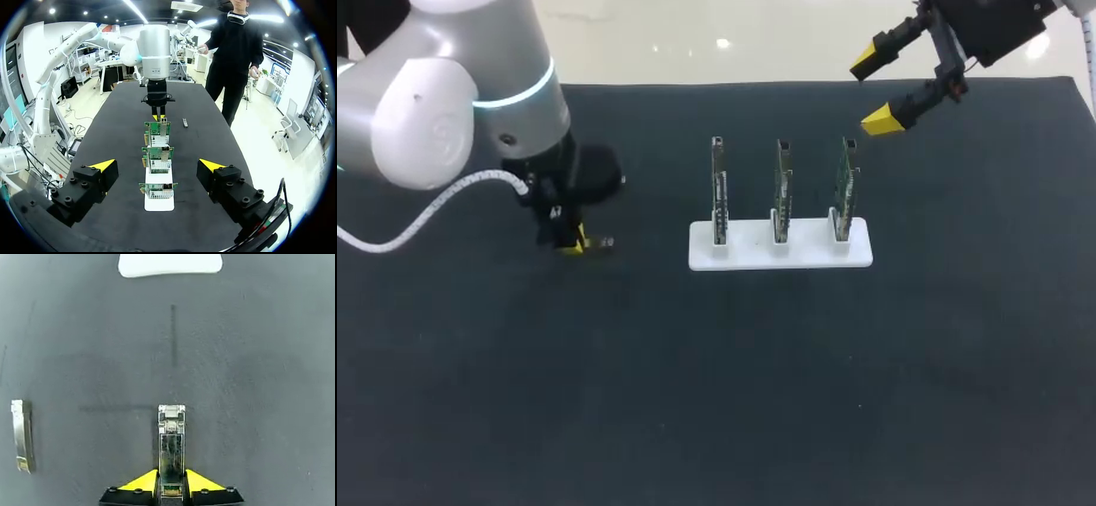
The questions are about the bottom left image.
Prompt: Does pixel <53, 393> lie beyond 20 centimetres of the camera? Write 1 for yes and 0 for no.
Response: 0

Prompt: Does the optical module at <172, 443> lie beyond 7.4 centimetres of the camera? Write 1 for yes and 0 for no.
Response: 1

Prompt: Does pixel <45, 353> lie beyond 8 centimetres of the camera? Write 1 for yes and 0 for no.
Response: 1

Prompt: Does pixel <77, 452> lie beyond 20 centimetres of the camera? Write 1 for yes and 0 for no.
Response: 0

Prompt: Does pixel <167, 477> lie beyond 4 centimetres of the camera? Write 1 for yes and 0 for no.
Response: 1

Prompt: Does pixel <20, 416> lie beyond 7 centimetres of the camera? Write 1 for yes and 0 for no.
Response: 1

